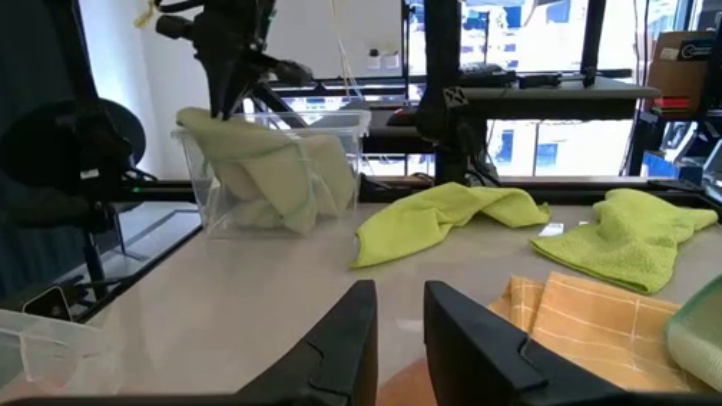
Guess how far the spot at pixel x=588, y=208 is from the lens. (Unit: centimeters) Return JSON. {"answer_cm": 73}
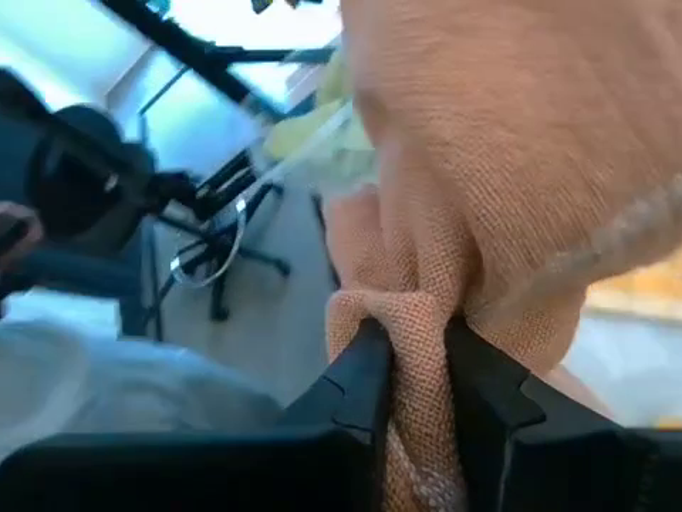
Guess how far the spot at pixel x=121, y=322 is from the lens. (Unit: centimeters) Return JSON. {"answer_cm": 250}
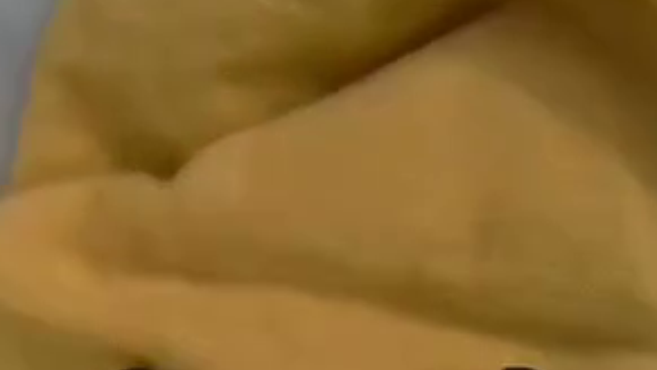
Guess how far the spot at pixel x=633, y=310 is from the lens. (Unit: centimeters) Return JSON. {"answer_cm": 12}
